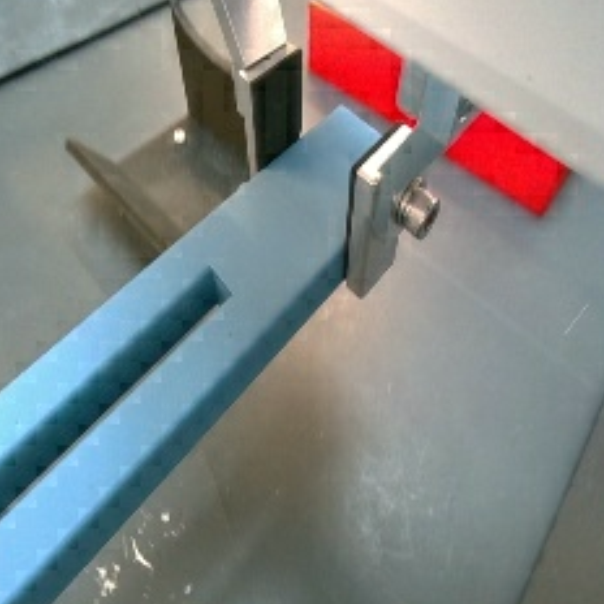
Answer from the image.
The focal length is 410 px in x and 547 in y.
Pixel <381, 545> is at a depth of 19 cm.
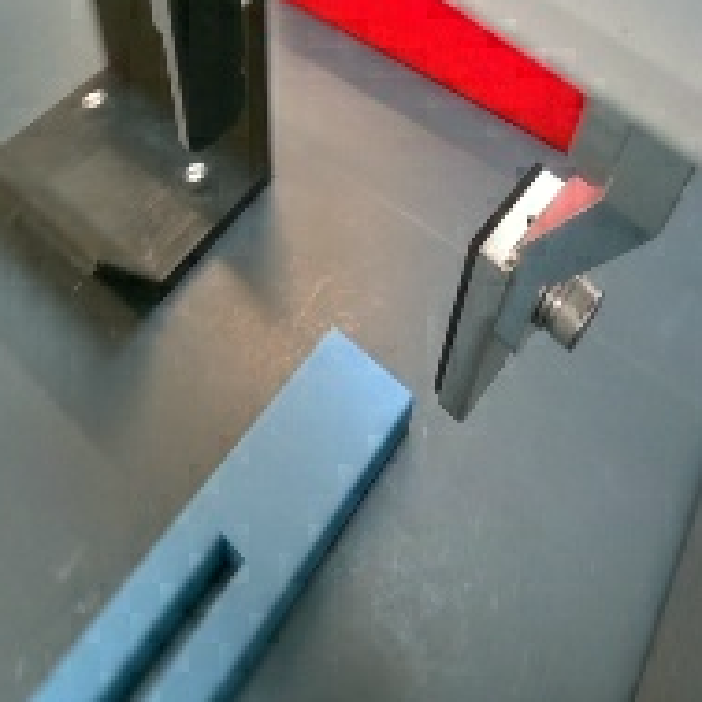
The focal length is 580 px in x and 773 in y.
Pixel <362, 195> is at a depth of 29 cm.
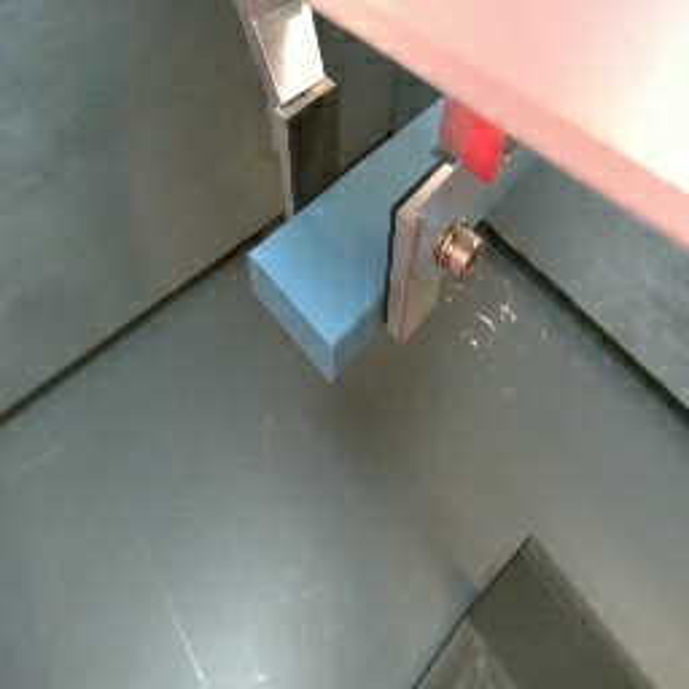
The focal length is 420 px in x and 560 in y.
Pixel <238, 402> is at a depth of 24 cm.
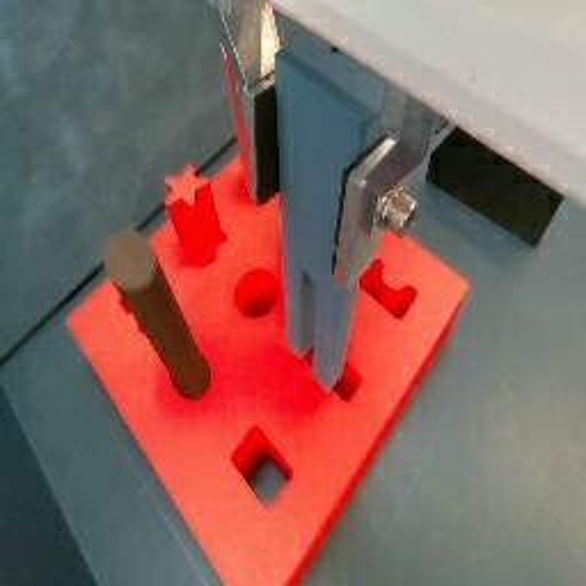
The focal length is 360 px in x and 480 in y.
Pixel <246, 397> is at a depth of 25 cm.
